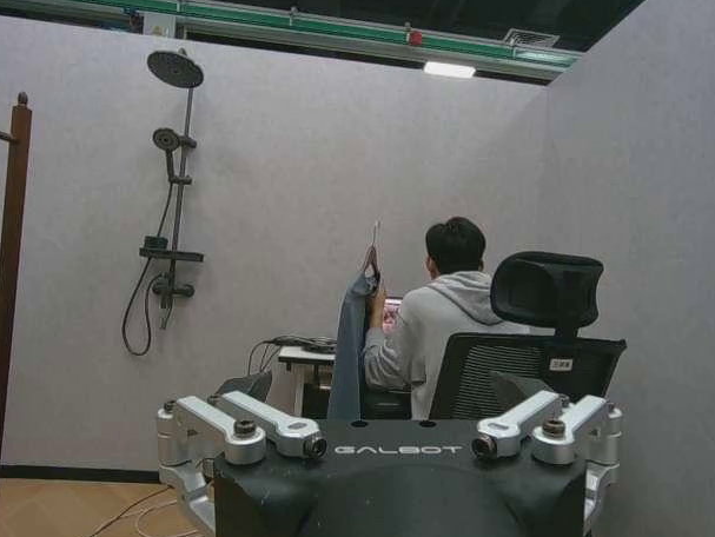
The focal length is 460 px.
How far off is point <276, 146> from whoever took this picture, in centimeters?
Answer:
226.8
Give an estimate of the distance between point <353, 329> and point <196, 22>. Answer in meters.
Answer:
3.527
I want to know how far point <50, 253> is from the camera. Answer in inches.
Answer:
85.0
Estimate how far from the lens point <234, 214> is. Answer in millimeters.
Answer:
2241
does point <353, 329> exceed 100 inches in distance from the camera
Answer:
No
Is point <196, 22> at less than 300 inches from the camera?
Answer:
Yes
